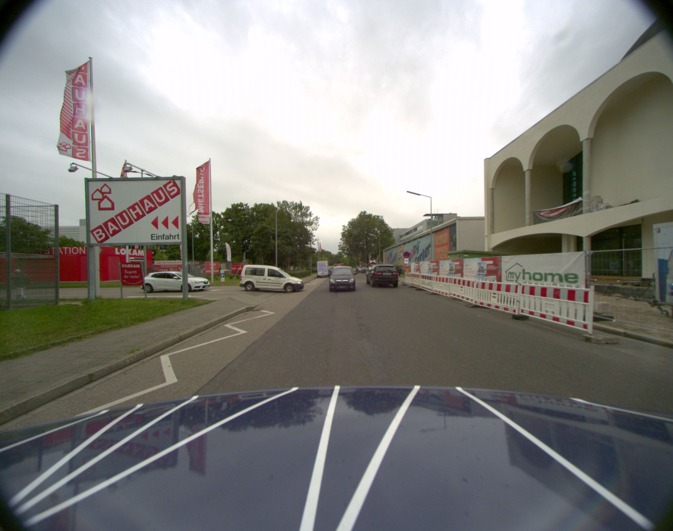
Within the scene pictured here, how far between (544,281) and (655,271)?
7.61 feet

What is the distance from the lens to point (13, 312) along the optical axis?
26.8ft

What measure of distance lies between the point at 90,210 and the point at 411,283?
18.2m

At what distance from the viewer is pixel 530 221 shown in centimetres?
1793

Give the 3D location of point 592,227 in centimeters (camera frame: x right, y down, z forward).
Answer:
(1442, -230, 1336)

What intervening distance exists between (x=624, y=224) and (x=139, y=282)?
23195 millimetres

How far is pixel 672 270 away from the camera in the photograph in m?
5.91

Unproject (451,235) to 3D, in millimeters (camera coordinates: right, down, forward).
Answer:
(14681, -4251, 30489)

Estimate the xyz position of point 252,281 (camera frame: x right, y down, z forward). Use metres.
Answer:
(-5.72, 0.87, 15.85)

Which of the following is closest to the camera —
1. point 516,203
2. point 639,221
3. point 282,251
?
point 639,221

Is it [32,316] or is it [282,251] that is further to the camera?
[282,251]

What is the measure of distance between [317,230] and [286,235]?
530 inches

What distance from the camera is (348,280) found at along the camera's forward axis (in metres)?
15.2

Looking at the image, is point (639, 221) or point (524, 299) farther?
point (639, 221)

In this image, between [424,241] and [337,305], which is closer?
[337,305]

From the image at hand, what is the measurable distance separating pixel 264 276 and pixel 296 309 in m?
8.34

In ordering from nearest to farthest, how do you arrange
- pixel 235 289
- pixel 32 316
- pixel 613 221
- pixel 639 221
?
pixel 32 316 < pixel 639 221 < pixel 613 221 < pixel 235 289

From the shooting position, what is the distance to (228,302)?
11947mm

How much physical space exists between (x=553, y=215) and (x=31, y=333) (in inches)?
985

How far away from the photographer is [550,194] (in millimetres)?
22199

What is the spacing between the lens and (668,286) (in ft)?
19.7

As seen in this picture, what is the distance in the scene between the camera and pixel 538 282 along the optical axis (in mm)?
8356

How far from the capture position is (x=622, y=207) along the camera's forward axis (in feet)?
43.9
